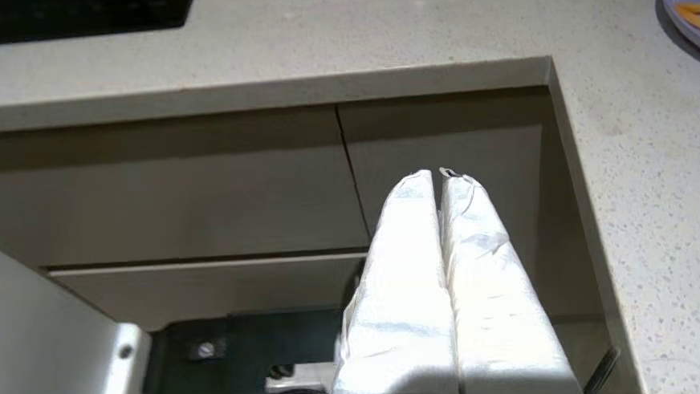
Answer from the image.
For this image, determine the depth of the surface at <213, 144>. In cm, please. approximately 63.3cm
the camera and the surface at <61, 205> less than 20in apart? no
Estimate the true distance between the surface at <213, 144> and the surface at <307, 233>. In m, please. approximately 0.238m
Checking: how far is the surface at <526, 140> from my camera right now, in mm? approximately 604mm
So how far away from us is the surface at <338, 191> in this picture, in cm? approximately 71.1cm
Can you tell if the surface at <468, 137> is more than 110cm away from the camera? no
